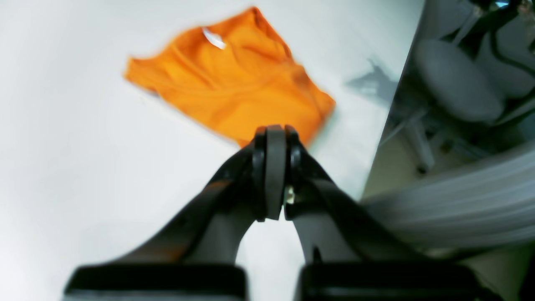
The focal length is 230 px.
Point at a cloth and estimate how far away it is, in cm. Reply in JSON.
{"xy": [231, 77], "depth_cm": 33.6}
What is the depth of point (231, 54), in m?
0.349
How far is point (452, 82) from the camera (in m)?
0.934
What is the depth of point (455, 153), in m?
1.529
